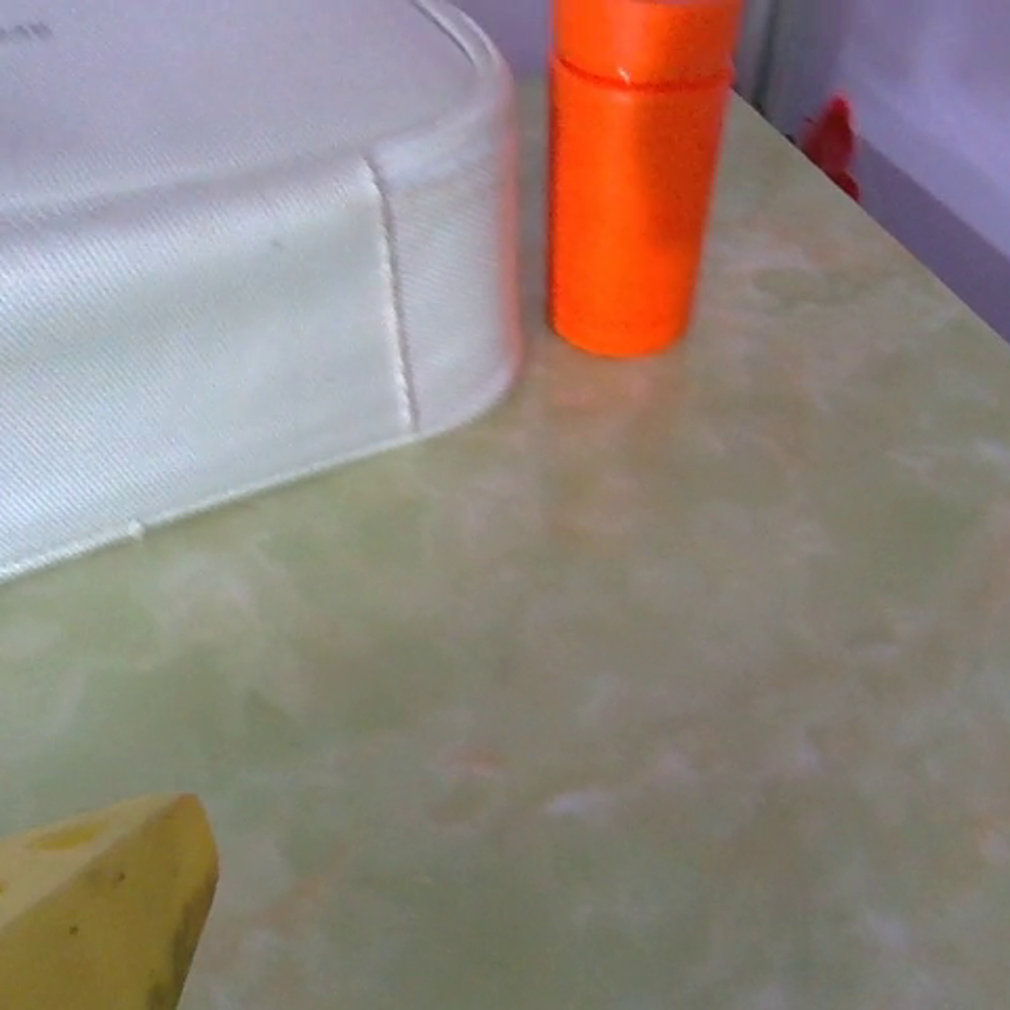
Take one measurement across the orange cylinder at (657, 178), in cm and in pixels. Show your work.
True size ≈ 5.0 cm
Endpoints: (548, 175), (717, 180)
Size in the image = √((717 − 548)² + (180 − 175)²) = 169 px
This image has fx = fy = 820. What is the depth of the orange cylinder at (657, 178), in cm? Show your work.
Distance from the camera = focal length × true size ÷ size in the image = 820 × 5.0 ÷ 169 = 24.3 cm
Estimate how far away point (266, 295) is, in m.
0.19
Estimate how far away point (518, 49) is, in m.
0.43
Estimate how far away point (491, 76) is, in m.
0.20
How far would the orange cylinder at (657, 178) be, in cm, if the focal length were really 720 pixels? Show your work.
Distance from the camera = focal length × true size ÷ size in the image = 720 × 5.0 ÷ 169 = 21.3 cm
